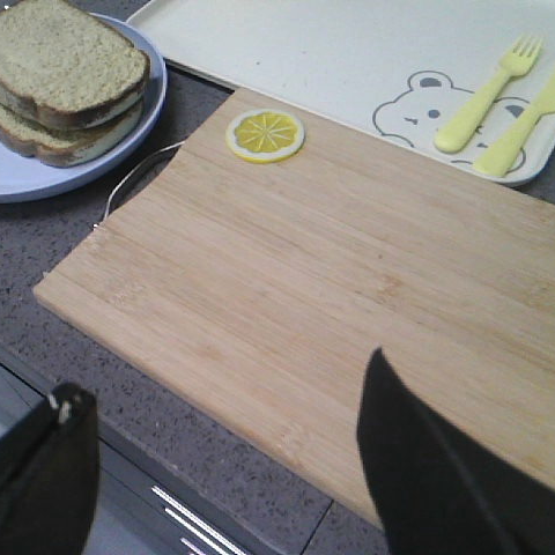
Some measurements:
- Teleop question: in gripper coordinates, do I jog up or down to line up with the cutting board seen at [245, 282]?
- down
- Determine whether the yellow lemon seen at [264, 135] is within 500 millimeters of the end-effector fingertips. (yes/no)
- yes
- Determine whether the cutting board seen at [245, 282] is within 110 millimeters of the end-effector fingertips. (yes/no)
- no
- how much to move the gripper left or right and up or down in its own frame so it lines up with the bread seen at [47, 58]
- left: 130 millimeters and up: 65 millimeters
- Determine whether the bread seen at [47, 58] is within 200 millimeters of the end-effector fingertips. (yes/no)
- no
